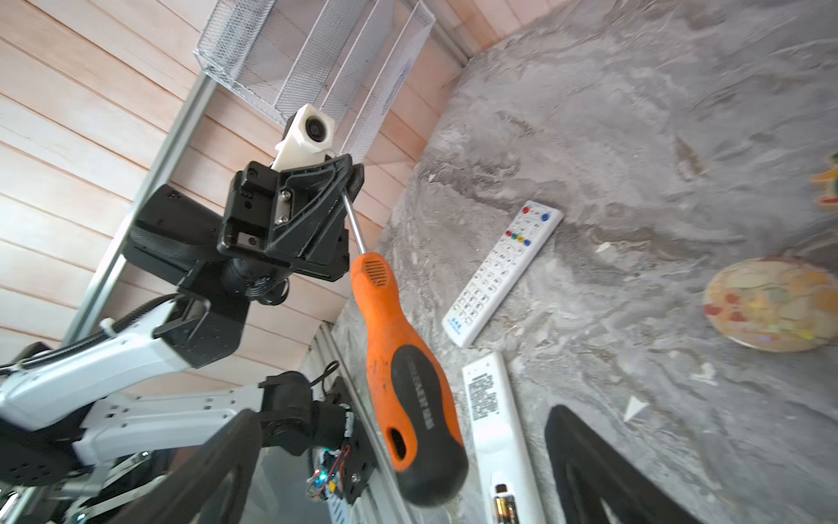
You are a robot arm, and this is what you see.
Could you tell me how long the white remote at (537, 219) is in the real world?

7.1 inches

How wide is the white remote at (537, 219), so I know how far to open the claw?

1.8 inches

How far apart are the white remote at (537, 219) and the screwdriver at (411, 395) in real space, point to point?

11.4 inches

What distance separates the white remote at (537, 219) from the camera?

13.1 inches

